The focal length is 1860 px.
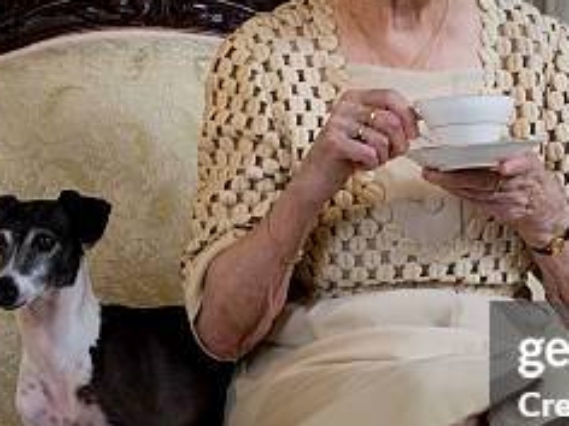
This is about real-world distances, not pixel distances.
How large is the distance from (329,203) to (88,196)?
41cm

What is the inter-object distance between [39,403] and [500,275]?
55 centimetres

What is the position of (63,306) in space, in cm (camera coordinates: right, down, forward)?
(-25, 11, 216)

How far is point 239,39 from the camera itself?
2246 millimetres

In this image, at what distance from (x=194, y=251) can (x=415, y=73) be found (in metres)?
0.34

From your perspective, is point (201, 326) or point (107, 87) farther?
point (107, 87)

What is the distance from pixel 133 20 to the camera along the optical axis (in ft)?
8.60

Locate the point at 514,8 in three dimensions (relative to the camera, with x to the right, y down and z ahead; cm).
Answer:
(29, -25, 231)

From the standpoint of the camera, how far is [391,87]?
2.17 metres

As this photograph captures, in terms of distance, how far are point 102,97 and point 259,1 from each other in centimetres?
35

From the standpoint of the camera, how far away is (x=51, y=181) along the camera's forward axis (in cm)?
244

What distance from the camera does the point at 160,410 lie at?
2.16 meters

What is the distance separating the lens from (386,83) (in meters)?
2.19

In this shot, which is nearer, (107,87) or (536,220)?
(536,220)

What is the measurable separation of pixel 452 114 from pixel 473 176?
0.17 m

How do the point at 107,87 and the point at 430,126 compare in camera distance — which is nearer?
the point at 430,126

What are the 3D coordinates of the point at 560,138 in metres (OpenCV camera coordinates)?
(0.33, -0.09, 2.19)

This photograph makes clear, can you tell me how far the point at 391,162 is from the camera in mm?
2155

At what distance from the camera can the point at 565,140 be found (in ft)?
7.19

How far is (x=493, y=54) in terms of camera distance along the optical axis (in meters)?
2.24

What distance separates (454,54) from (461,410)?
0.58m
